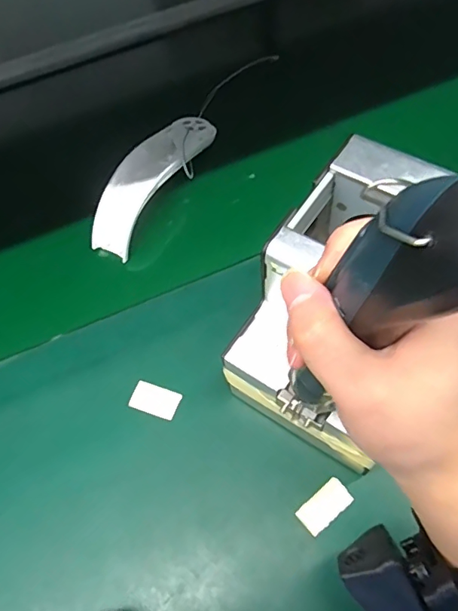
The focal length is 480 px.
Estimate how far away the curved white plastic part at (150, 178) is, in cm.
52.2
